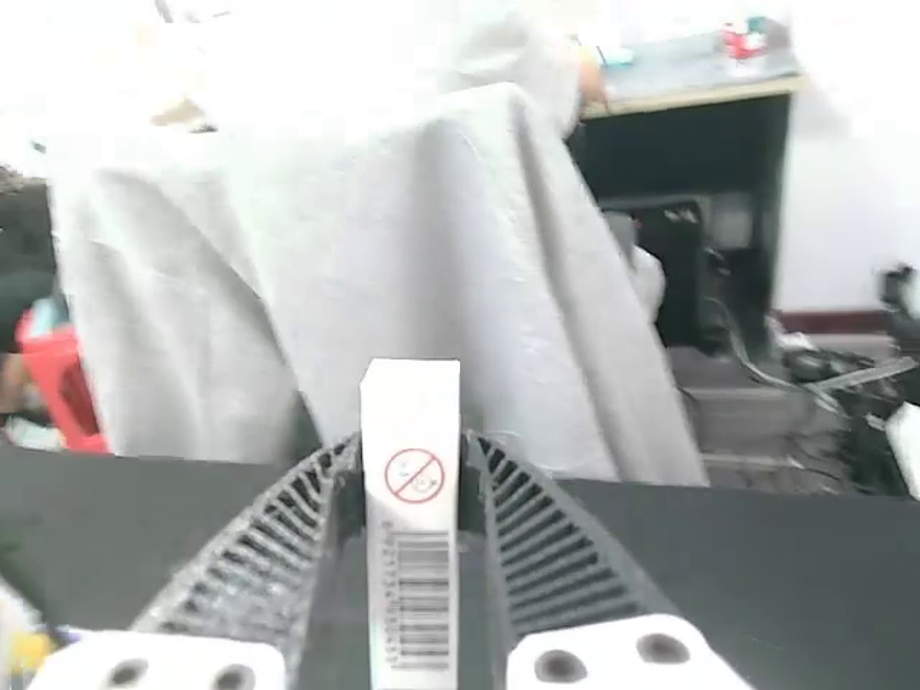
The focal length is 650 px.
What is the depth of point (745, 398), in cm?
138.2
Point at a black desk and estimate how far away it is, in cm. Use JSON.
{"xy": [805, 577], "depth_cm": 35.0}
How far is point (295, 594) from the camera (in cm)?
8.7
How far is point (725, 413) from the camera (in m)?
1.36
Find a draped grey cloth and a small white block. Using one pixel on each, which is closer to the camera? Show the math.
Draped grey cloth: at (361, 245), depth ≈ 52.2 cm
Small white block: at (413, 417), depth ≈ 11.9 cm
Compare the depths: 11.9 < 52.2
Closer to the camera: small white block
